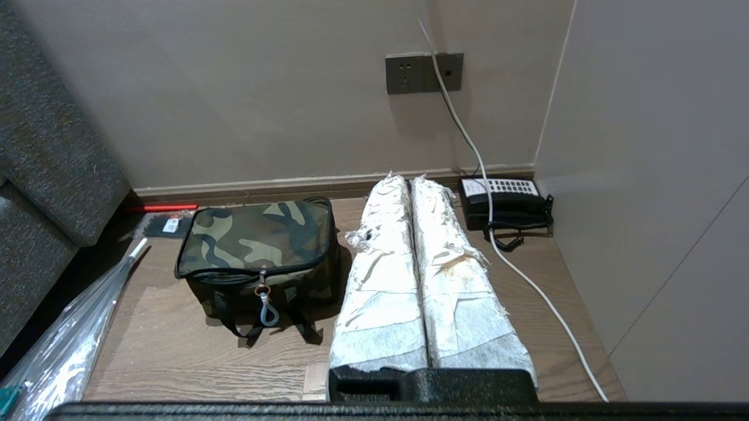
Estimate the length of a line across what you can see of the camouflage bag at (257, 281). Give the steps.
Real size: about 28.8 cm
Edges: (256, 204), (258, 334)
Size in pixels = sqrt((258 - 256)^2 + (334 - 204)^2) = 130 px
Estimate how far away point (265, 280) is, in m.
0.746
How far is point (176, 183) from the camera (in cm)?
110.0
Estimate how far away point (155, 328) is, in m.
0.859
